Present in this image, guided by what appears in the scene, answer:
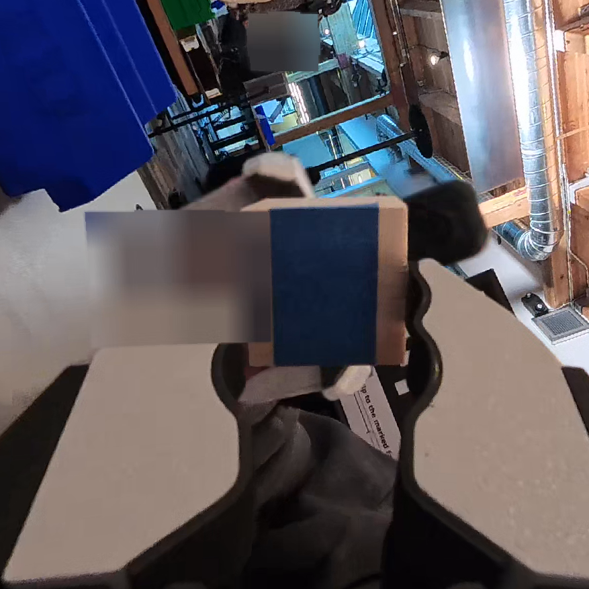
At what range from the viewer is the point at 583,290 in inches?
188.21

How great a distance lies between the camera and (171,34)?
5.155ft

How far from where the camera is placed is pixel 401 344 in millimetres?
128

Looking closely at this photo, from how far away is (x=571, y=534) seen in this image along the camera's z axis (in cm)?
6.2

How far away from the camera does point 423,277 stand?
0.116 meters
